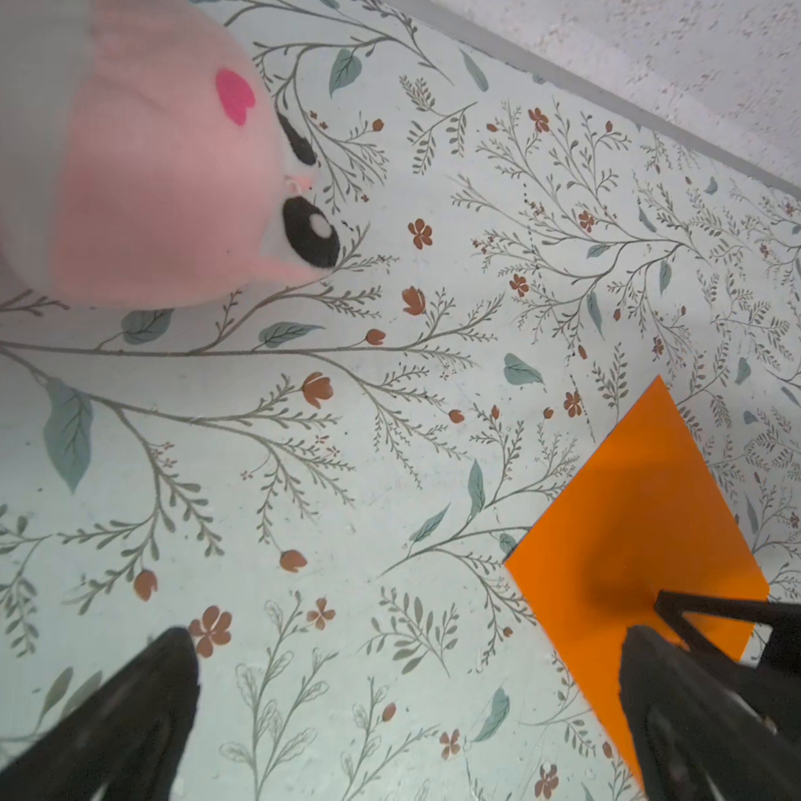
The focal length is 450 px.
Tap the bright orange paper rectangle seen at x=635, y=532 on its side nearest the plush toy seen at x=137, y=162. Does it scoot right or left as the camera sees it?
[1] left
[2] right
2
Which would a tape measure from the camera show a smaller reading for, the plush toy seen at x=137, y=162 or the bright orange paper rectangle seen at x=635, y=532?
[1] the plush toy
[2] the bright orange paper rectangle
1
Which way in the image should the plush toy seen at x=137, y=162 be dragged so it ends up nearer the bright orange paper rectangle seen at x=635, y=532, left or right?
[1] left
[2] right
2
